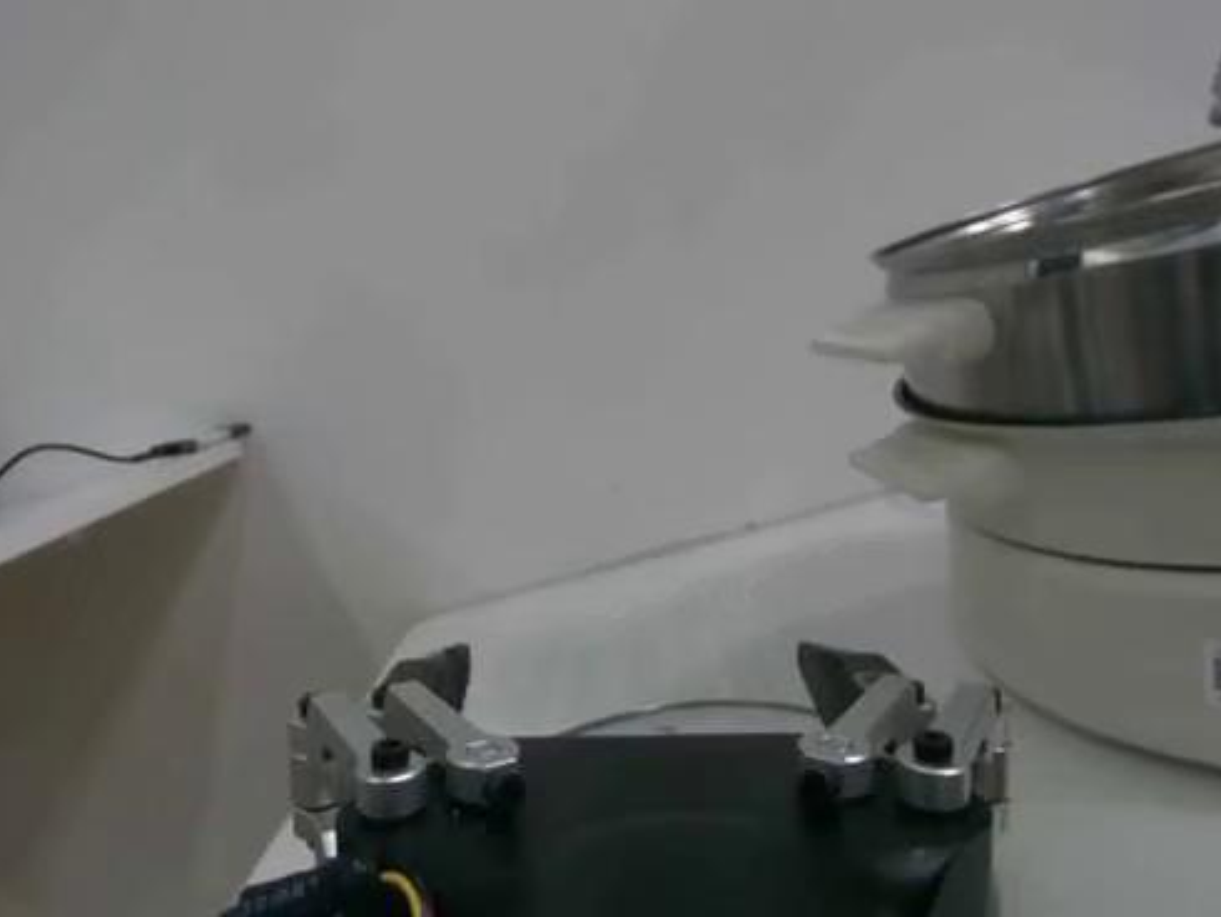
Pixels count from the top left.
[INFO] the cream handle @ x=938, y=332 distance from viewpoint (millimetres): 310
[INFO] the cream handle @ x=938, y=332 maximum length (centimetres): 7
